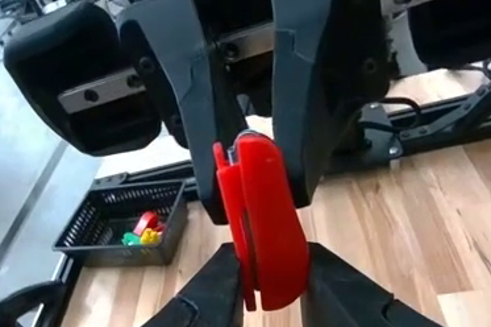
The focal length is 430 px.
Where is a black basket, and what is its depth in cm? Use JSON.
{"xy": [113, 207], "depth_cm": 61.0}
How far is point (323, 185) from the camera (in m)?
0.551
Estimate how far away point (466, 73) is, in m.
0.623
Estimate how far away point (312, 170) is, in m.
0.122
